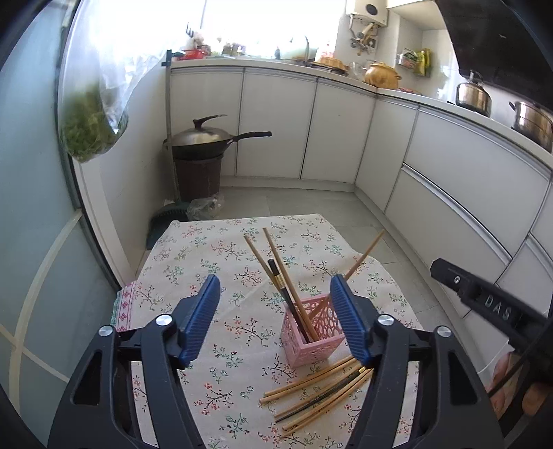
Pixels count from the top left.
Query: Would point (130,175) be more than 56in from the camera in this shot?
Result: No.
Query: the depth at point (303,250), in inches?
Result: Roughly 20.2in.
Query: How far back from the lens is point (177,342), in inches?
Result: Roughly 2.7in.
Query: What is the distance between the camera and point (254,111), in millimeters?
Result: Roughly 1025mm.
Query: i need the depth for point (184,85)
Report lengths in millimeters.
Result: Roughly 857mm.
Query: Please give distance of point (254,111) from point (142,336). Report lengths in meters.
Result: Roughly 1.167m.
